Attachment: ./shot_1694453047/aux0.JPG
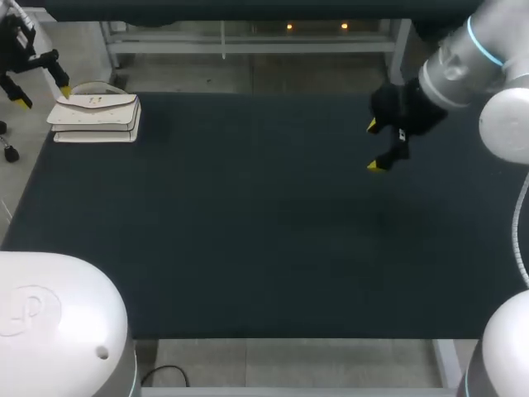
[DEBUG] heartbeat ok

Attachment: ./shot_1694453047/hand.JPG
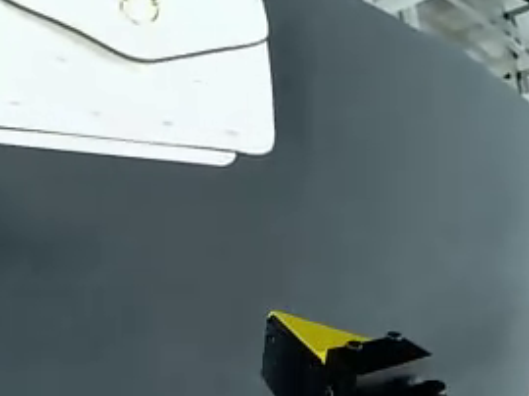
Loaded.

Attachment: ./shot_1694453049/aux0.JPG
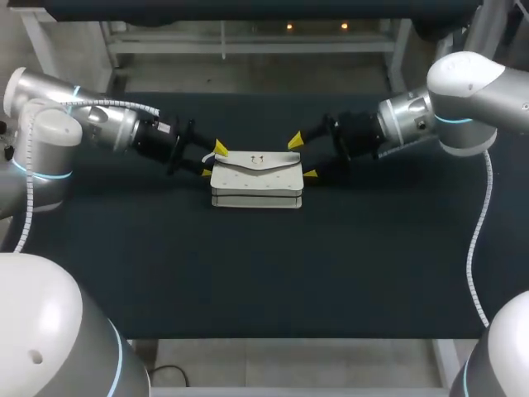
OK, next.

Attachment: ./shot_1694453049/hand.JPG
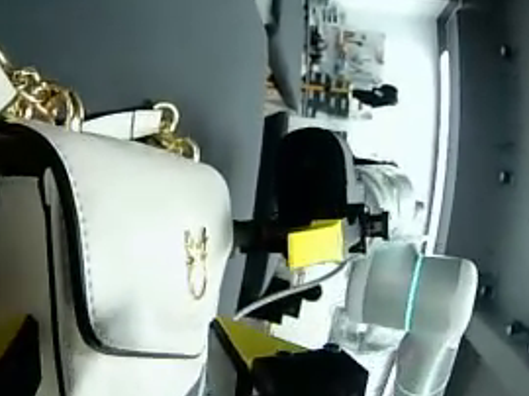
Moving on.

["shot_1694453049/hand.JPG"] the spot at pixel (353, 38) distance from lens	5597 millimeters
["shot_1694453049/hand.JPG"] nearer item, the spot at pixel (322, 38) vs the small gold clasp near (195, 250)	The small gold clasp near (195, 250)
